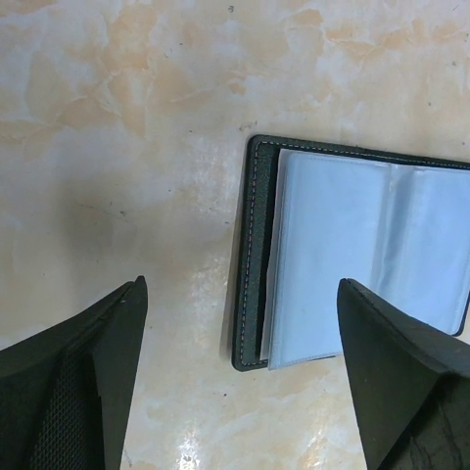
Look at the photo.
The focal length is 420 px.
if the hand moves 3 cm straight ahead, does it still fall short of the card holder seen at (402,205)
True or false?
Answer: true
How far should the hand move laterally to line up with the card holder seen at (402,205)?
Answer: right: 8.0 cm
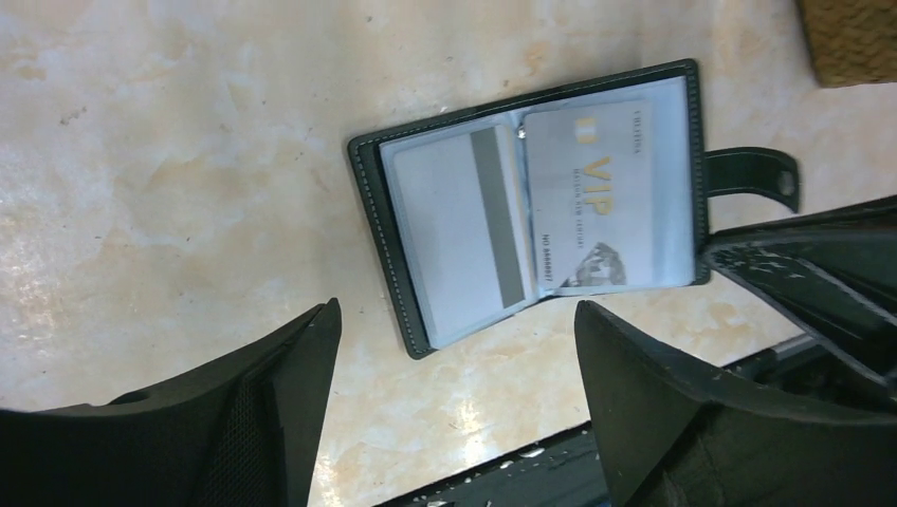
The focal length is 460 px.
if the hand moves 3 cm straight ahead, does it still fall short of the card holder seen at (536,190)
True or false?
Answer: true
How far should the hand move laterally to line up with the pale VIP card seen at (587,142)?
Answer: right: 5.8 cm
